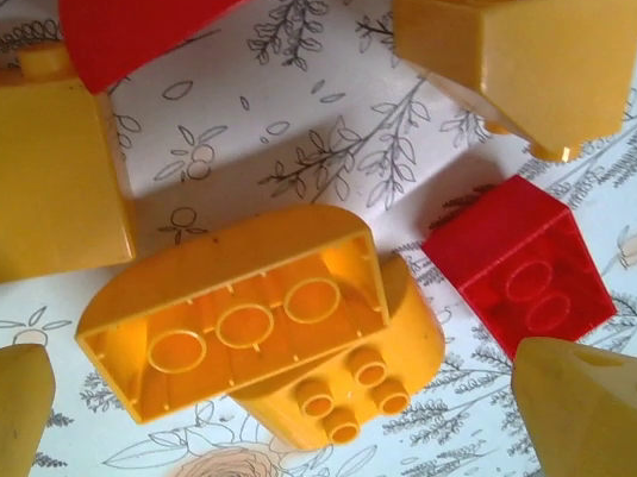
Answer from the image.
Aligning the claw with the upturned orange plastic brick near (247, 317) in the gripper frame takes 8 millimeters left and 1 millimeter up.
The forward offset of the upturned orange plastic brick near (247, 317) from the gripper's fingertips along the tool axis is 12 millimeters.
